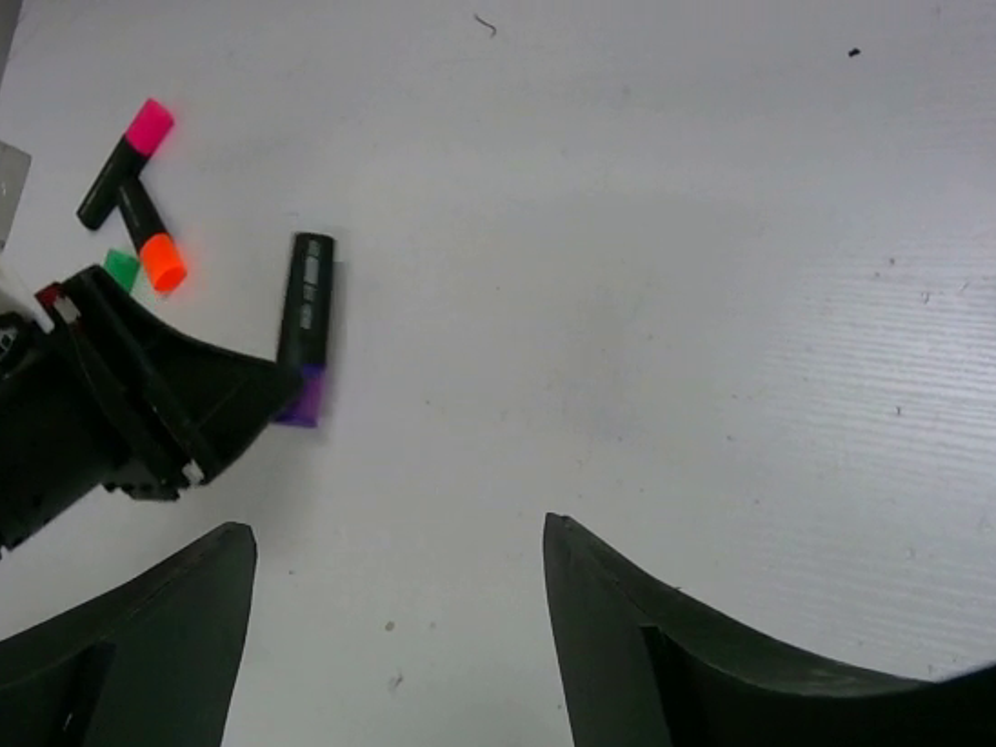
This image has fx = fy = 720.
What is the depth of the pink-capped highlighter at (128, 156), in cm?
52.5
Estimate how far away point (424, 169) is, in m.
0.392
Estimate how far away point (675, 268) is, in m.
0.316
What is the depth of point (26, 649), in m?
0.083
